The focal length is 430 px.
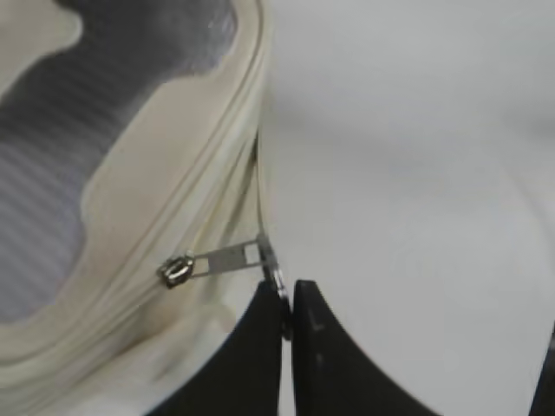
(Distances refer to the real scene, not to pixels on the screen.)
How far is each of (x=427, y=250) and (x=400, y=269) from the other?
0.021 meters

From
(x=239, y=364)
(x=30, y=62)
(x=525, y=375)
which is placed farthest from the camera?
(x=525, y=375)

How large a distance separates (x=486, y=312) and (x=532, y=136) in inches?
4.88

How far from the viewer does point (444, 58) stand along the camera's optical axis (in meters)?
0.311

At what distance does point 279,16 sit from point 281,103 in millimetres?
79

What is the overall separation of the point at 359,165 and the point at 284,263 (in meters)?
0.082

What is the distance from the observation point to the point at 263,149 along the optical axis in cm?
28.5

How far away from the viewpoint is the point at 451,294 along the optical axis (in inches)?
9.65

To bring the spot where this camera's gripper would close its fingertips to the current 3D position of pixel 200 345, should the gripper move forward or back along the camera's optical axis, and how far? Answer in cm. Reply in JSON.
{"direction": "forward", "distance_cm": 11.2}

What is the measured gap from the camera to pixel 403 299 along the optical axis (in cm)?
24.5

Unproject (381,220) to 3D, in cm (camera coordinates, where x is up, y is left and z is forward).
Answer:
(-1.7, -6.5, 26.4)

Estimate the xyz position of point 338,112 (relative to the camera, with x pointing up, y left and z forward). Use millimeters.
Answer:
(57, -42, 296)

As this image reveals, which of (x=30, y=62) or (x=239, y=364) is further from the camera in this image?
(x=30, y=62)

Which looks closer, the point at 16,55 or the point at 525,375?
the point at 16,55

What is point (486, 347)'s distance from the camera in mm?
233

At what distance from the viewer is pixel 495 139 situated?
28.4cm

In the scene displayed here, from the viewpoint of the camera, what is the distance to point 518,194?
0.268m

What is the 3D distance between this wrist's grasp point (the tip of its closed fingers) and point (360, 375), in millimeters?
48

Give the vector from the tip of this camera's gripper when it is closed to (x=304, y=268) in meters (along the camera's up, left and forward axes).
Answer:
(-0.009, -0.014, 0.133)

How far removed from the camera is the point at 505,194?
268mm

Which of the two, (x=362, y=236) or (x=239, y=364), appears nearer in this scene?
(x=239, y=364)

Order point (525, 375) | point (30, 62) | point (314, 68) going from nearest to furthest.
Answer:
point (30, 62), point (525, 375), point (314, 68)

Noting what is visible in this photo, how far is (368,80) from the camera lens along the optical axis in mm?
306

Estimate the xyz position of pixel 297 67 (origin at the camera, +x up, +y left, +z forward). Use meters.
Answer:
(0.093, -0.014, 0.312)

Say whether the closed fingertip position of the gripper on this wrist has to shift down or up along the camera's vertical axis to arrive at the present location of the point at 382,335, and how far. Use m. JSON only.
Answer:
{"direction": "down", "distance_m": 0.043}

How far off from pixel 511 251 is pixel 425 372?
88mm

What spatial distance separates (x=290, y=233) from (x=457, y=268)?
100mm
